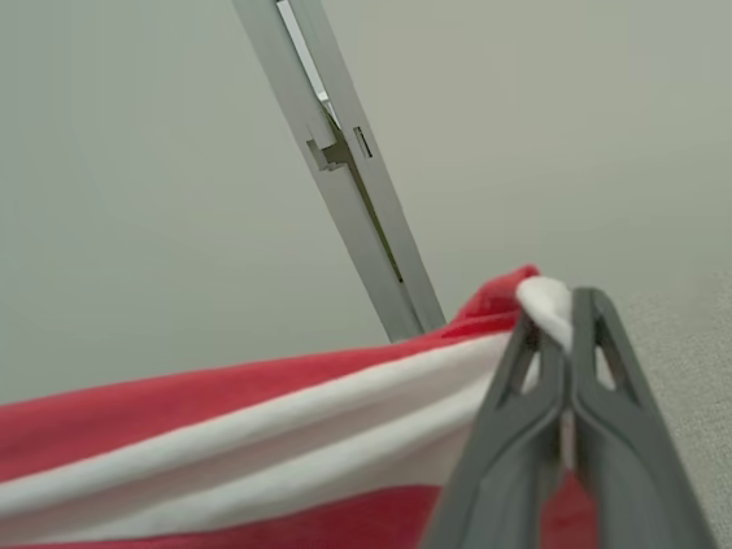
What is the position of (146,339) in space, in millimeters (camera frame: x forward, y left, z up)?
(878, 258, -79)

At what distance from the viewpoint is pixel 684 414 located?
29.2cm

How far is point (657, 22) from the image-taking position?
23.91 inches

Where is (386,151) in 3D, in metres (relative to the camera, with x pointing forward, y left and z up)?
(0.723, -0.023, 0.136)

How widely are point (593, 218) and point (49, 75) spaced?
23.69 inches

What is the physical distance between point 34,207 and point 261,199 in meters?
0.257

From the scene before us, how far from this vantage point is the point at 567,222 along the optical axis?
711mm

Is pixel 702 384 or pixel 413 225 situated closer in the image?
pixel 702 384

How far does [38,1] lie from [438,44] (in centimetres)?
40.5

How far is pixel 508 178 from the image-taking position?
705 millimetres

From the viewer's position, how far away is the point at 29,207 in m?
0.834

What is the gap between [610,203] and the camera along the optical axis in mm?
690

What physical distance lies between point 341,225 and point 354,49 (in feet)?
0.640

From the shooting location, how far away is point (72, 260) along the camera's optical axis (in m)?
0.851

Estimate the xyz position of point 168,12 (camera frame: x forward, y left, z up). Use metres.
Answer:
(0.714, 0.195, 0.267)

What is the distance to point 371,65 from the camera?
0.690 m

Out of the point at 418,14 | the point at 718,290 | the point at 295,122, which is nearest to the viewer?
the point at 718,290

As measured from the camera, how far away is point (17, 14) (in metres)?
0.748

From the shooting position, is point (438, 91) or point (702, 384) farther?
point (438, 91)

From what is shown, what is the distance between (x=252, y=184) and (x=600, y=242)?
1.312 ft

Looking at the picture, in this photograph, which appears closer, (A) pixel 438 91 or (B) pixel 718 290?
(B) pixel 718 290

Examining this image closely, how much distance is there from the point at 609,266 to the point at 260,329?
0.431 meters

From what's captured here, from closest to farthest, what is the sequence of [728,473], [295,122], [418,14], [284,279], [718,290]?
[728,473]
[718,290]
[418,14]
[295,122]
[284,279]
